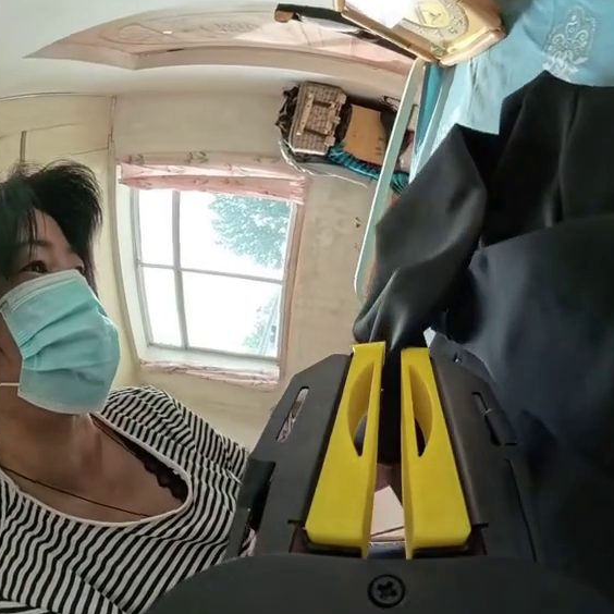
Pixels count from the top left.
Need depth of point (229,115) from the camera.
2.52 metres.
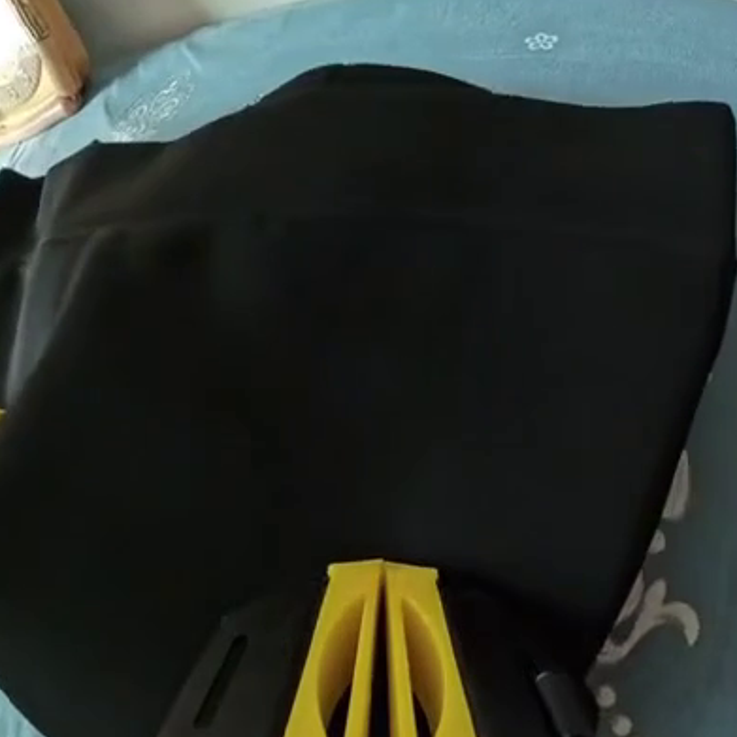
Need depth of point (638,728) from the camera.
0.13 metres.
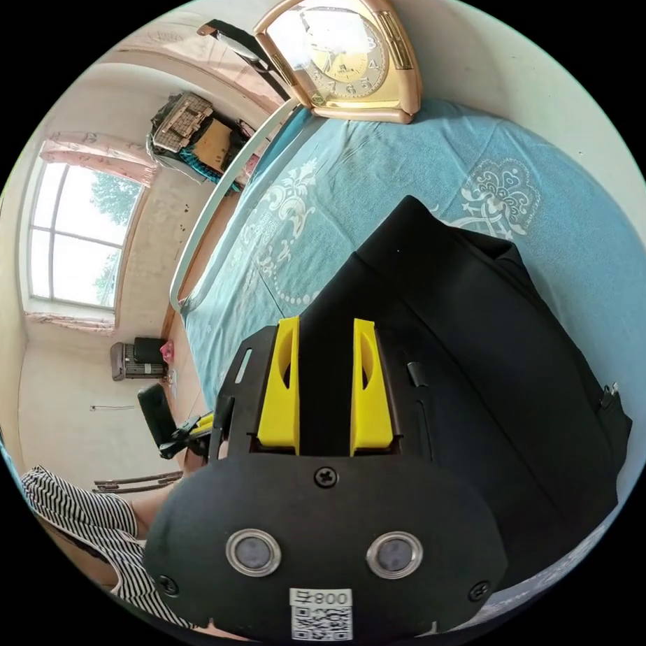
Need depth of point (265,284) from the camera.
0.36 metres.
